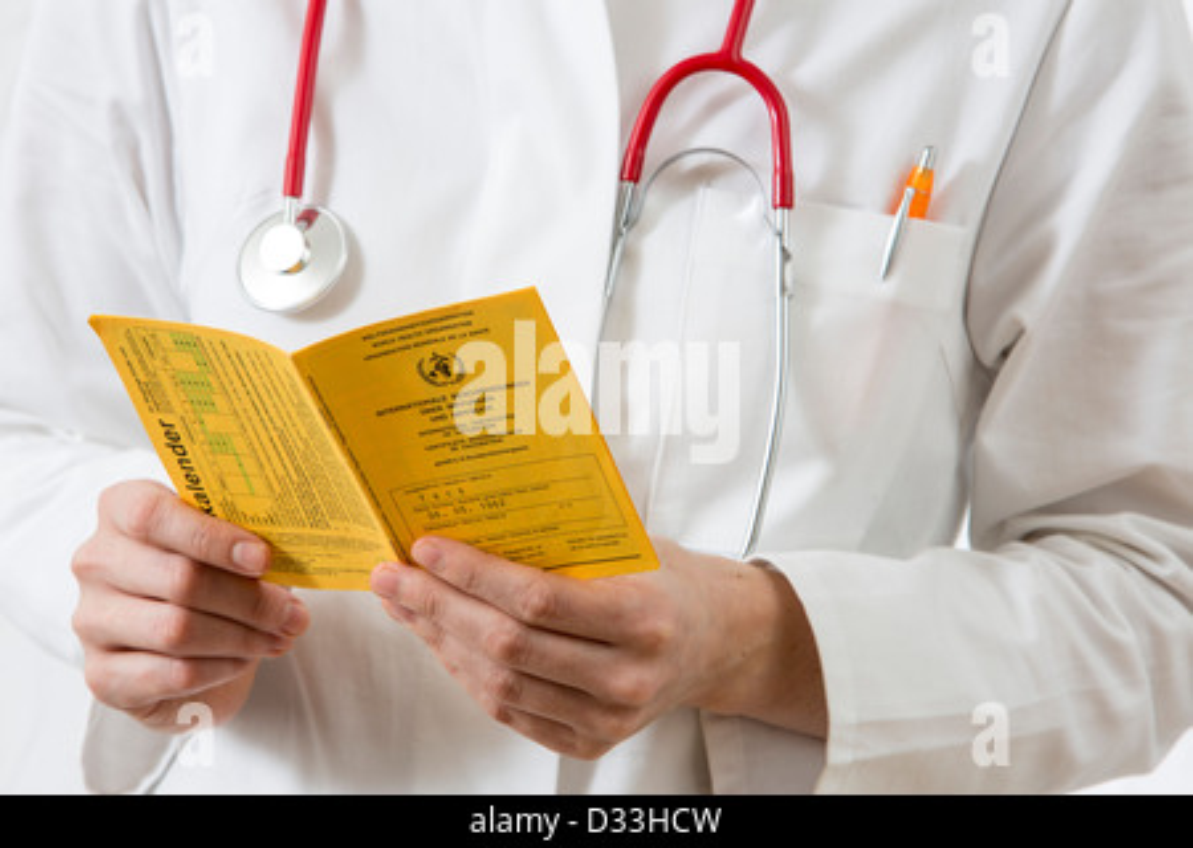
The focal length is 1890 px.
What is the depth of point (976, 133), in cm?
76.7
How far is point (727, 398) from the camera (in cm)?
74.9
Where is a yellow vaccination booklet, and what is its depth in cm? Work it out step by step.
Pixel: (388, 438)
Endpoints: (133, 401), (621, 480)
Size in pixels = sqrt((621 - 133)^2 + (480 - 401)^2) = 494 px
True size: about 16.8 cm
Distance = focal length * true size / size in pixels = 1890 * 16.8 / 494 = 64.3 cm
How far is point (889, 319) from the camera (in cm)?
76.4
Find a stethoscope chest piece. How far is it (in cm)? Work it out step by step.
Pixel: (292, 261)
Endpoints: (250, 298), (338, 221)
Size in pixels = sqrt((338 - 250)^2 + (298 - 221)^2) = 117 px
True size: about 4.7 cm
Distance = focal length * true size / size in pixels = 1890 * 4.7 / 117 = 75.9 cm
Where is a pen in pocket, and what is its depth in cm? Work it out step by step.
Pixel: (910, 205)
Endpoints: (884, 279), (934, 149)
Size in pixels = sqrt((934 - 884)^2 + (279 - 149)^2) = 139 px
True size: about 5.6 cm
Distance = focal length * true size / size in pixels = 1890 * 5.6 / 139 = 76.1 cm
